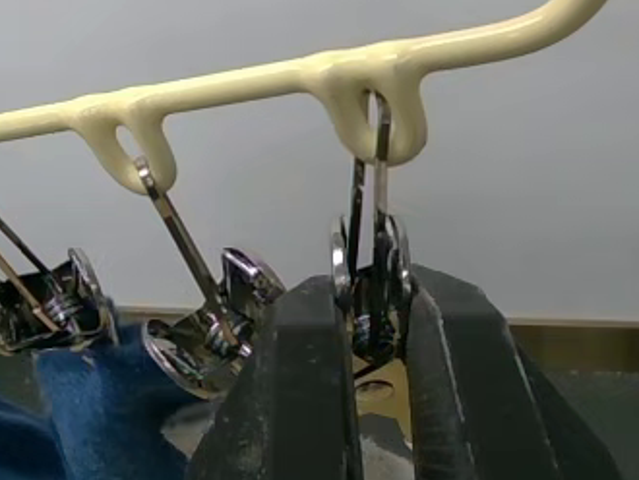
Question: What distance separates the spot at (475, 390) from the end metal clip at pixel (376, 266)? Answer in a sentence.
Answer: The vector from the spot at (475, 390) to the end metal clip at pixel (376, 266) has a length of 1.3 in.

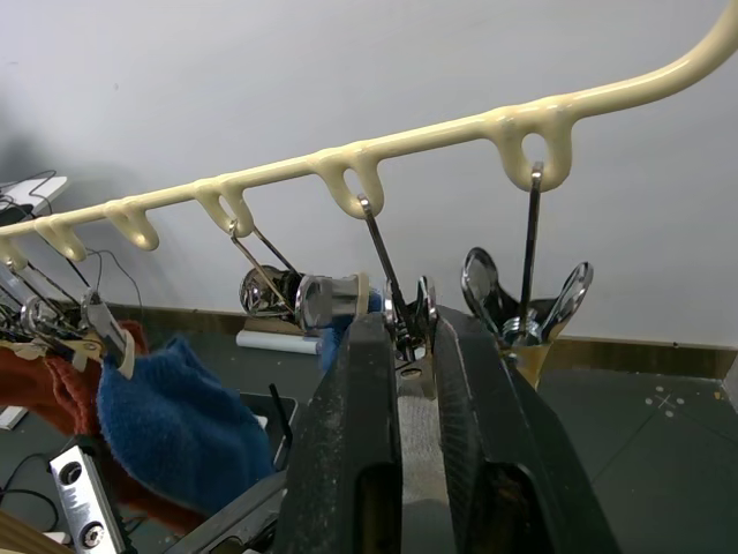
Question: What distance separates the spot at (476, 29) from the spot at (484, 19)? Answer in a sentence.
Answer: The vector from the spot at (476, 29) to the spot at (484, 19) has a length of 0.7 in.

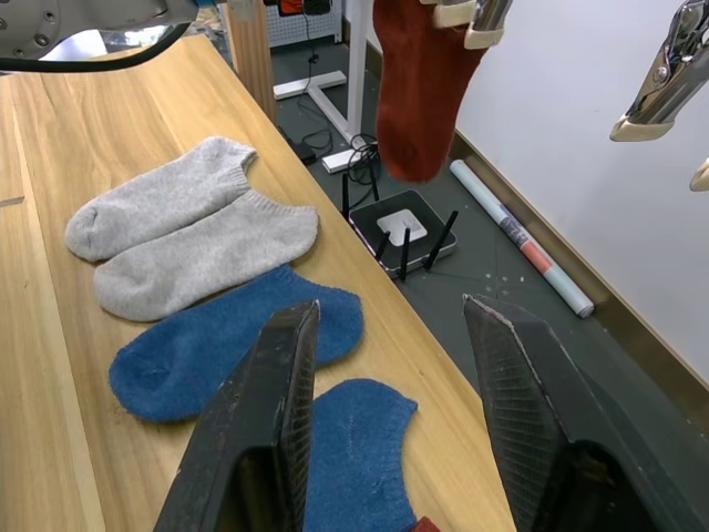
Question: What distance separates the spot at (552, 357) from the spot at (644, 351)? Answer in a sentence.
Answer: The vector from the spot at (552, 357) to the spot at (644, 351) has a length of 46.3 in.

